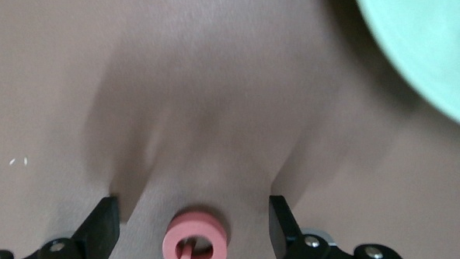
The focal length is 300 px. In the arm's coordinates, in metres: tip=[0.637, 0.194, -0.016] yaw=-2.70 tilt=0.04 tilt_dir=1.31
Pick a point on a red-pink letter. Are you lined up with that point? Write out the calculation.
Red-pink letter: pixel (194, 246)
Going straight down, the gripper lands at: (193, 204)
Error right in the picture ≈ 0.001 m
Error up in the picture ≈ -0.018 m
Picture right, in the arm's axes = (cos(yaw), sin(yaw)) = (cos(-2.70), sin(-2.70)) = (-0.904, -0.427)
Picture up, in the arm's axes = (-sin(yaw), cos(yaw)) = (0.427, -0.904)
Move = error right × picture right + error up × picture up = 0.001 × (-0.904, -0.427) + (-0.018) × (0.427, -0.904) = (-0.009, 0.016) m
New position = tip + move = (0.637, 0.194) + (-0.009, 0.016) = (0.628, 0.210) m
Distance to move = √((-0.009)² + 0.016²) = 0.018 m
Lined up (within 0.02 m)? 0.018 < 0.02, so yes
